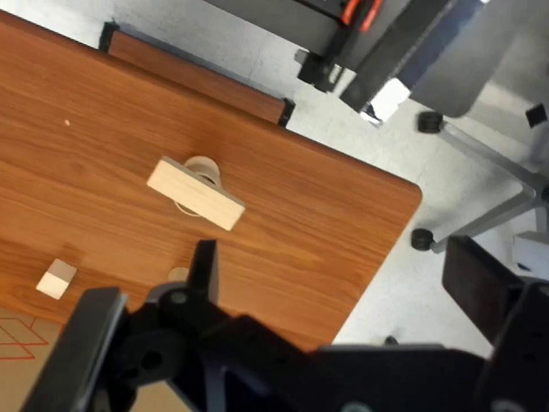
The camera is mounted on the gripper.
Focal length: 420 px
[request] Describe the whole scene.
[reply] A brown wood-grain table holds a few pale wooden pieces, including a flat rectangular block resting against a round object and a smaller block near the left side. Black gripper parts reach in from the bottom of the view. Beyond the table there is a light grey floor with dark equipment and metal legs on black casters.
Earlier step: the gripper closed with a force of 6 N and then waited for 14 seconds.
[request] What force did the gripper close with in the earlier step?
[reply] 6 N
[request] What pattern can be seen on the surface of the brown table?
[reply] The tabletop has a streaky wood grain pattern.
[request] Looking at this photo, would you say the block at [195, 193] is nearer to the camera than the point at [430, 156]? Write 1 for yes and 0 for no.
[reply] 1
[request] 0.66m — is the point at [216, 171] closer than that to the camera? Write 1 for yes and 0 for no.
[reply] 1
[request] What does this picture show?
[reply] It shows a view from above of a wooden table with a few pale wooden blocks on it and a black gripper in the foreground.
